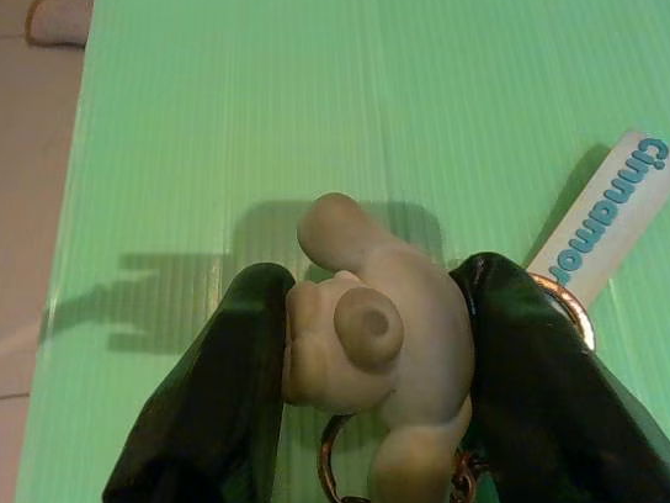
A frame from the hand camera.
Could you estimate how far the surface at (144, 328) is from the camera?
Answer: 11.7 cm
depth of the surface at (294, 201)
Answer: 12.7 cm
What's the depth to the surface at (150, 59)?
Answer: 14.4 cm
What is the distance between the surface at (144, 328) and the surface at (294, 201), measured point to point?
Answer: 4.7 cm
